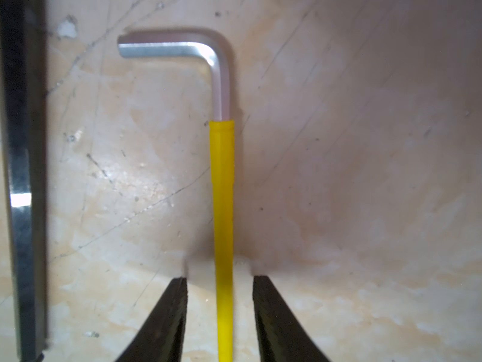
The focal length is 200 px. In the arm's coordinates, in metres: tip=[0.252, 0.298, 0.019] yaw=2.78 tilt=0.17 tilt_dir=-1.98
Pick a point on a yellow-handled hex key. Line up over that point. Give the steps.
Yellow-handled hex key: at (146, 43)
Where the gripper would land: (216, 288)
Gap right in the picture ≈ -0.025 m
Gap up in the picture ≈ 0.098 m
Picture right, in the arm's axes = (cos(yaw), sin(yaw)) = (cos(2.78), sin(2.78)) = (-0.935, 0.354)
Picture up, in the arm's axes = (-sin(yaw), cos(yaw)) = (-0.354, -0.935)
Move = gap right × picture right + gap up × picture up = -0.025 × (-0.935, 0.354) + 0.098 × (-0.354, -0.935) = (-0.011, -0.100) m
Target = tip + move = (0.252, 0.298) + (-0.011, -0.100) = (0.241, 0.198) m
Distance to move = √((-0.011)² + (-0.100)²) = 0.101 m
Lined up before the move (within 0.02 m)? 0.101 ≥ 0.02, so no
